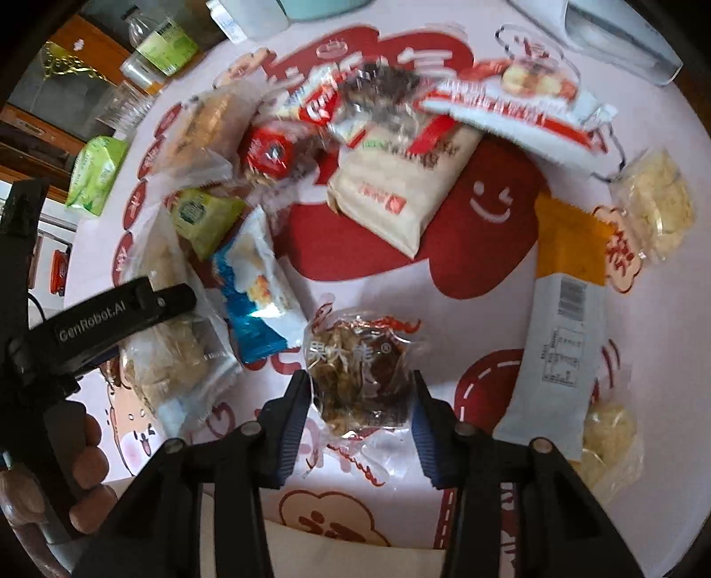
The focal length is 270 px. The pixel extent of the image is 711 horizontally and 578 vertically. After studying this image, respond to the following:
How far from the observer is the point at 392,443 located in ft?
0.43

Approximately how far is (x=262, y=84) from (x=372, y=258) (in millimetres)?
196

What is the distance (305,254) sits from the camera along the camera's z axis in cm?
15.5

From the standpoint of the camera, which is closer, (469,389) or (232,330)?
(469,389)

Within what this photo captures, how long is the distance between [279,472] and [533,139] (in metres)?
0.16

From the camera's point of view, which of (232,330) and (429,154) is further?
(232,330)

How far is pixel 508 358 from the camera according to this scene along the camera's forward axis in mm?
122

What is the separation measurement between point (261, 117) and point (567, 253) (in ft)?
0.80

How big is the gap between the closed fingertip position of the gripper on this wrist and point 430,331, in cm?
4.4

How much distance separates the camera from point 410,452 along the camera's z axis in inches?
5.08

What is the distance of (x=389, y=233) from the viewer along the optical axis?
0.14 metres

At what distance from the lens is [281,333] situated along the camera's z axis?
143 millimetres

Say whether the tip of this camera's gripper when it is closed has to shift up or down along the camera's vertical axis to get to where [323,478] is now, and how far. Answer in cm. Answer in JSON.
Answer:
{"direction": "down", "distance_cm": 6.7}

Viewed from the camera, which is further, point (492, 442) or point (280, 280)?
point (280, 280)

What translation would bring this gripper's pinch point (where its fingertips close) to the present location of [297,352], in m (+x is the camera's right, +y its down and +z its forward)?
(-0.034, -0.010, 0.021)

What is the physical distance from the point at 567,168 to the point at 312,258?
0.581 ft

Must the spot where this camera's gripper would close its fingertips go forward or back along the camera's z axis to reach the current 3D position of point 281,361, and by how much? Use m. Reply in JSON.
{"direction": "forward", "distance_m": 0.023}

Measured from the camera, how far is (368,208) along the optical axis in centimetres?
13.6

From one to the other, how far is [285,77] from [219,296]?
214 mm

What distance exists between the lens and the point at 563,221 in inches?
4.24

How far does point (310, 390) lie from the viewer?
11.1 cm

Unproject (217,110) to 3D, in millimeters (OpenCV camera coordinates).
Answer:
(-107, -151, 149)

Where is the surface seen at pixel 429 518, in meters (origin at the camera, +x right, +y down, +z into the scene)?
(0.044, 0.127, 0.121)

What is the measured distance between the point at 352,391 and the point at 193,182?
0.18 meters

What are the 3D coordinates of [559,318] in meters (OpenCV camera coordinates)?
(0.090, 0.005, 0.097)
